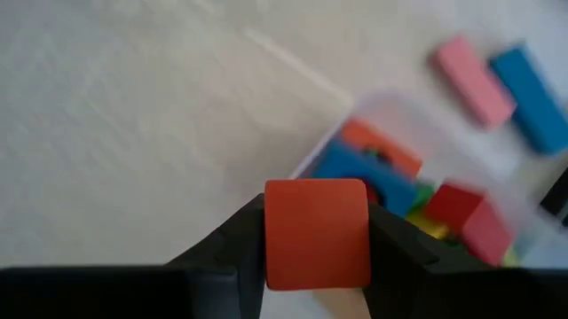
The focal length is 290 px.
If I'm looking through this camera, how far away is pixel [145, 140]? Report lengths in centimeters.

23.7 cm

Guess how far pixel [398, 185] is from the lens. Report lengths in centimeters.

17.9 cm

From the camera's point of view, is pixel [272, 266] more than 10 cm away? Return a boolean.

False

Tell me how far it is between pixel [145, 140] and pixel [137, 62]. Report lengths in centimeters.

6.4 cm

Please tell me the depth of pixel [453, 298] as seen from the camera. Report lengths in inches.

2.0 in

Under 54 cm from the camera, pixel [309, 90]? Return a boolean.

True

